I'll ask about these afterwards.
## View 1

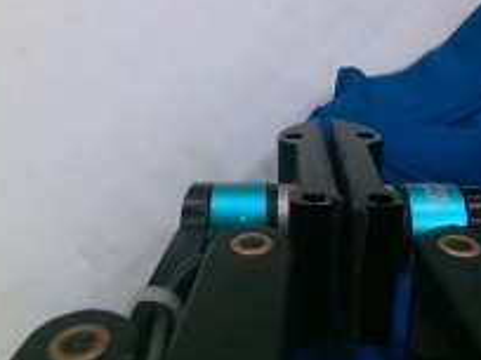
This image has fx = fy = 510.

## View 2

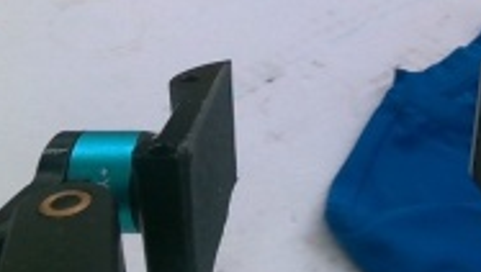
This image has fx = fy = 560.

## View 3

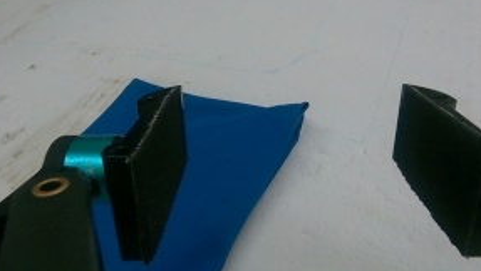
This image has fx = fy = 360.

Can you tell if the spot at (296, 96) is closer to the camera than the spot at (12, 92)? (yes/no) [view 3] yes
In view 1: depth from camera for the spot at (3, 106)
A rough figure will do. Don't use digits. fourteen centimetres
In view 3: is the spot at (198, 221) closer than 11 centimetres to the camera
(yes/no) no
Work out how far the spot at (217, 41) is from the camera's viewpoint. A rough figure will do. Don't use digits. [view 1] fifteen centimetres
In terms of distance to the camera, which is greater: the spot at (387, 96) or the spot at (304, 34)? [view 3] the spot at (304, 34)
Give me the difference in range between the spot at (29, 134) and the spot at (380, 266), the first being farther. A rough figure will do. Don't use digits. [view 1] six centimetres
